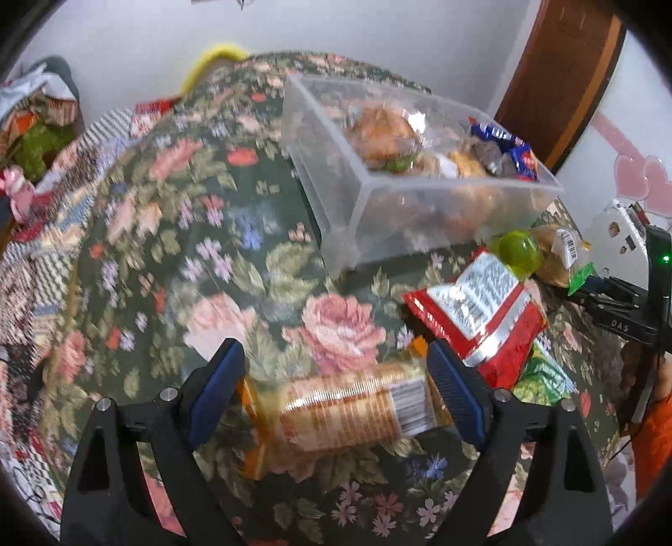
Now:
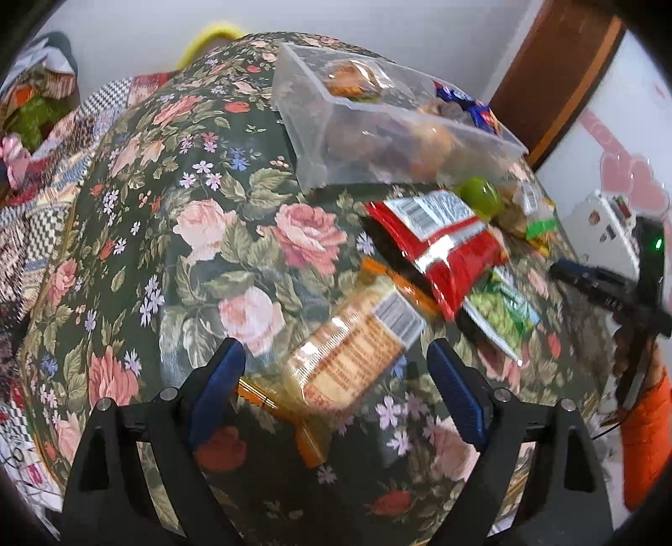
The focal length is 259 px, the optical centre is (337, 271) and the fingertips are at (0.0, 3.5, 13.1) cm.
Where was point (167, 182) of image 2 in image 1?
[169, 271]
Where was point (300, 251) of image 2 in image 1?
[335, 359]
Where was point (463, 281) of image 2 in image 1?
[509, 377]
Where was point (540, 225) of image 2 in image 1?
[580, 275]
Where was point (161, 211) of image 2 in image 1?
[167, 312]
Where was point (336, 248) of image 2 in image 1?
[375, 351]
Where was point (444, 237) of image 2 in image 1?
[493, 331]
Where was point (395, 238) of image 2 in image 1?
[441, 334]
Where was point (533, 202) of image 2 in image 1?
[573, 252]
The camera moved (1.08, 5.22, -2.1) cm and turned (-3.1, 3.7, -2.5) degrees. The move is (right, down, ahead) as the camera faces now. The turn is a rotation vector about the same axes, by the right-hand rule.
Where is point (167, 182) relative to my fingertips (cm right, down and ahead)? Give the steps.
In image 1: (169, 271)
Lens distortion: too large to triangulate
Depth: about 15.3 cm
Right of the camera: about -12.6 cm
Down from the camera: about -6.5 cm
From the fingertips = (right, down, depth) - fingertips = (-12.6, -6.5, 15.3) - (0.0, 3.5, 13.1) = (-12.6, -10.0, 2.2) cm
Would closing now pinch that exact spot? no
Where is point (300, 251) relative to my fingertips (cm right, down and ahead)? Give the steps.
In image 1: (335, 359)
Lens distortion: small
With the camera's turn undone = (335, 359) rotated by (3.1, -3.7, 2.5) degrees = (315, 343)
Disparity in y = 343 - 251 = 92 px
Pixels from centre = 343 - 271 = 72 px
Depth = (focal length * move down - pixels from centre * move ahead) / disparity = (259 * 5.22 - 72 * (-2.1)) / 92 = (1351.98 - (-151.2)) / 92 = 1503.18 / 92 = 16.3 cm
Right of the camera = (x - centre x) * depth / focal length = (300 - 337) * 16.3 / 259 = -2.3 cm
Down from the camera = (y - centre y) * depth / focal length = (251 - 271) * 16.3 / 259 = -1.3 cm
From the fingertips = (right, down, depth) - fingertips = (-2.3, -1.3, 16.3) - (0.0, 3.5, 13.1) = (-2.3, -4.8, 3.2) cm
Would closing now pinch that exact spot? no
